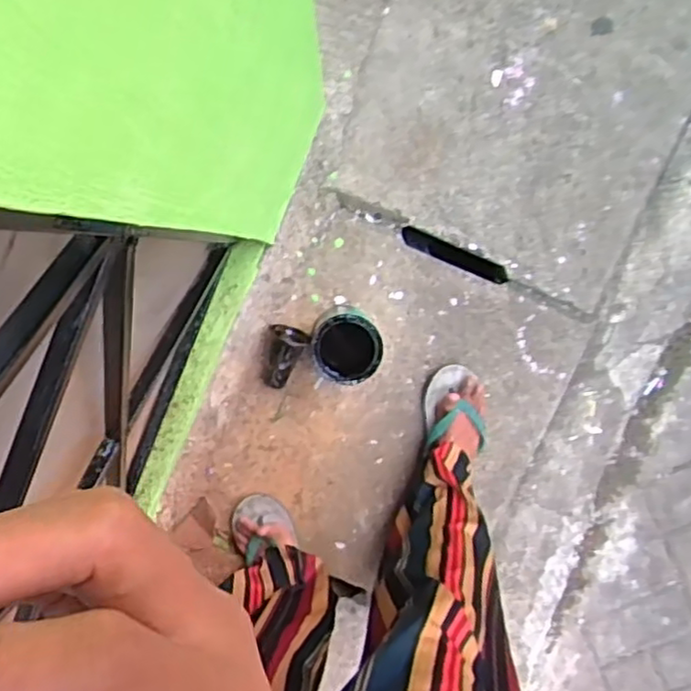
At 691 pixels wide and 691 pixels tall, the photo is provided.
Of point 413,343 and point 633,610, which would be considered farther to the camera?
point 633,610

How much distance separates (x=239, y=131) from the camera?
0.46 m

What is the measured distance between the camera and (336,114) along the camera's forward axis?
1.00 meters

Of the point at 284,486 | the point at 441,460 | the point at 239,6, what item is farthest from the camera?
the point at 284,486

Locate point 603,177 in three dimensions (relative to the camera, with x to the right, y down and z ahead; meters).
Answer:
(0.386, -0.252, 1.021)

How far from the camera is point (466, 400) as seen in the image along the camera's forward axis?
1.01 m

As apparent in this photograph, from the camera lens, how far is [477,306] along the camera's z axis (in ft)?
3.40

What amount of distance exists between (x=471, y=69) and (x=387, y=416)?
534 millimetres

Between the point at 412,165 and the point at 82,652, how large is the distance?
3.167 ft

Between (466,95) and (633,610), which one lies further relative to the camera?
(633,610)

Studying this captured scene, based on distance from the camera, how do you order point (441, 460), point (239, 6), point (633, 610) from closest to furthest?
1. point (239, 6)
2. point (441, 460)
3. point (633, 610)

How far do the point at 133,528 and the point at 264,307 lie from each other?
91.2 centimetres

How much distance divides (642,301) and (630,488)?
33.3cm

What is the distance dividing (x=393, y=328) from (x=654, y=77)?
521 mm

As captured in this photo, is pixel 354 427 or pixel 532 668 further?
pixel 532 668

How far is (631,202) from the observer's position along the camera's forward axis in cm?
102.3

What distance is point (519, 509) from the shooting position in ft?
3.65

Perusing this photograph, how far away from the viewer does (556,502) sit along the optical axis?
115.3cm

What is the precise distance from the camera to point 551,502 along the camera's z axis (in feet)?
3.78

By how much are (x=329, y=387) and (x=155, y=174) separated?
75.0 cm

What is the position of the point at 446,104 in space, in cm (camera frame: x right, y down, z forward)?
(14.8, -35.2, 99.9)

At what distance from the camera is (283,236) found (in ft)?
3.31

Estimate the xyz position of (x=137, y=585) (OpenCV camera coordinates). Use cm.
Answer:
(-4.2, 4.8, 13.6)
